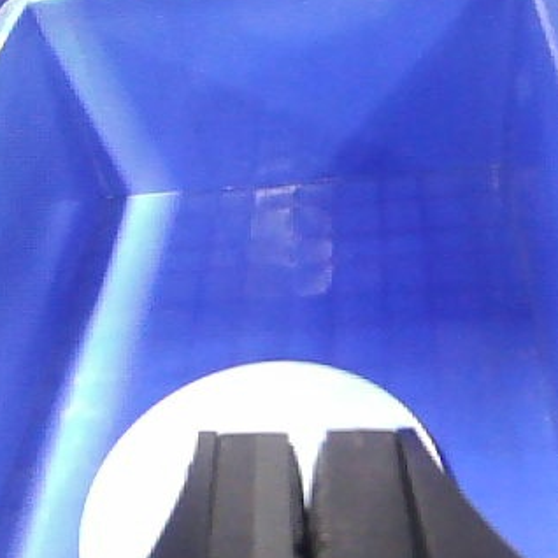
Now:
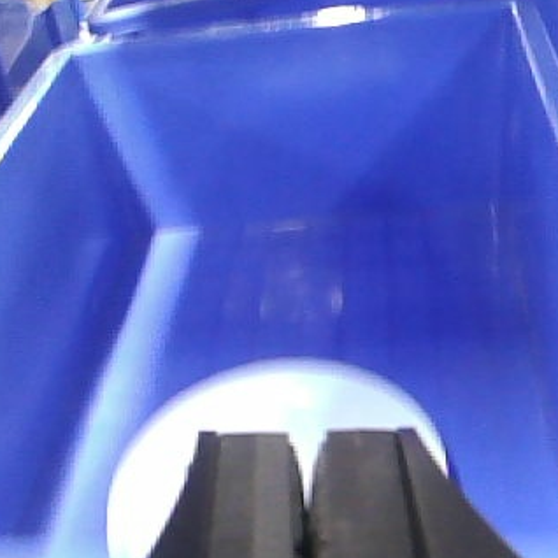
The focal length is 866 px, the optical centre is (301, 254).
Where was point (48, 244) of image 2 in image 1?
[9, 225]
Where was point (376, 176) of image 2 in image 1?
[369, 135]
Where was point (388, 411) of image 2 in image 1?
[382, 407]
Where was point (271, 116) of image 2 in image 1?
[253, 71]
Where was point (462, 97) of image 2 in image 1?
[464, 50]
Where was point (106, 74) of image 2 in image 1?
[68, 25]
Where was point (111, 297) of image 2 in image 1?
[83, 272]
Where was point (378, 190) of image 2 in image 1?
[371, 150]
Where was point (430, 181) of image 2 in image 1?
[428, 141]
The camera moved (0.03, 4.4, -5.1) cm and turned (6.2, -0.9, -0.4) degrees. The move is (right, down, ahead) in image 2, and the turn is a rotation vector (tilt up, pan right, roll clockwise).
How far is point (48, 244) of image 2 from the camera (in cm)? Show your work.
Match in image 1: (9, 225)
Lens distortion: small
Corrected for the turn = (9, 225) rotated by (-6.2, 0.9, 0.4) degrees = (23, 317)
Shift in y = 317 - 244 = 73 px
Pixels from centre = 317 - 254 = 63 px
Depth = (focal length * move down - pixels from centre * move ahead) / shift = (866 * 4.4 - 63 * (-5.1)) / 73 = (3810.4 - (-321.3)) / 73 = 4131.7 / 73 = 56.6 cm
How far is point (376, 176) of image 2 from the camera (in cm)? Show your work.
Match in image 1: (369, 135)
Lens distortion: small
Corrected for the turn = (369, 135) rotated by (-6.2, 0.9, 0.4) degrees = (383, 230)
Shift in y = 230 - 176 = 54 px
Pixels from centre = 230 - 254 = -24 px
Depth = (focal length * move down - pixels from centre * move ahead) / shift = (866 * 4.4 - (-24) * (-5.1)) / 54 = (3810.4 - 122.4) / 54 = 3688 / 54 = 68.3 cm
